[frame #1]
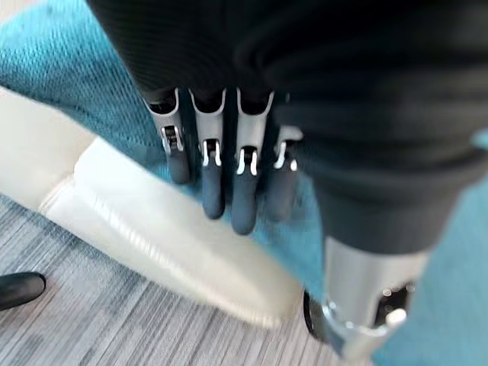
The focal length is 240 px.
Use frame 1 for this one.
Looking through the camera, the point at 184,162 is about 13cm away.
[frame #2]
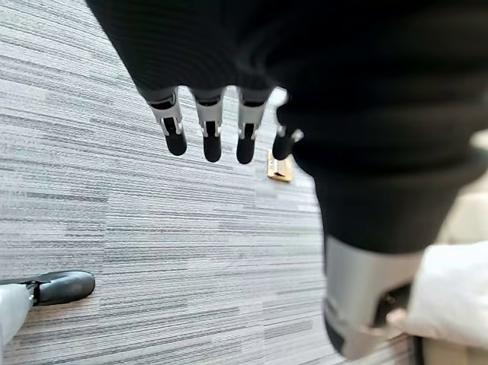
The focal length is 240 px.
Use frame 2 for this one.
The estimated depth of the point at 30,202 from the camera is 53cm.
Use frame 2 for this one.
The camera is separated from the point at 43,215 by 53cm.
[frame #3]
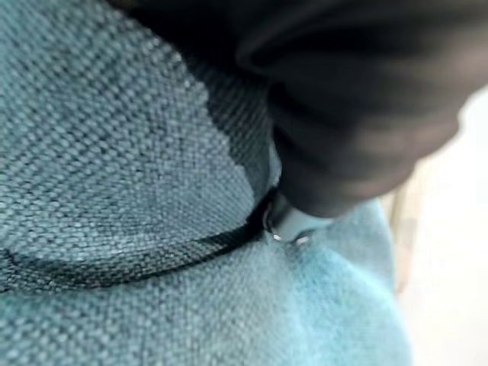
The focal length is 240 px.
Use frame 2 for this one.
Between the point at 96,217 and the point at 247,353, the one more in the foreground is the point at 96,217.
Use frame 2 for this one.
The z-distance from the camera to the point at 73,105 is 60cm.
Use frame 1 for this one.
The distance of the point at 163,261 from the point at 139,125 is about 15cm.
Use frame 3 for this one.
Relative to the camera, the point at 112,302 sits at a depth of 7cm.
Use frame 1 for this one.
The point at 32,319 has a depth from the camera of 49cm.
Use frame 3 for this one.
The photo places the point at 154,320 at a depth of 7cm.
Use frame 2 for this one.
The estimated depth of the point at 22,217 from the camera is 51cm.
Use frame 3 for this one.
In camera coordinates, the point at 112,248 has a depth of 7cm.
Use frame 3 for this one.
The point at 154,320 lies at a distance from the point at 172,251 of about 2cm.
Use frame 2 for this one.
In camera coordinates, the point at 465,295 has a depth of 89cm.
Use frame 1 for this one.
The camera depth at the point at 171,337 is 66cm.
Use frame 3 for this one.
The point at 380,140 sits 5cm from the camera.
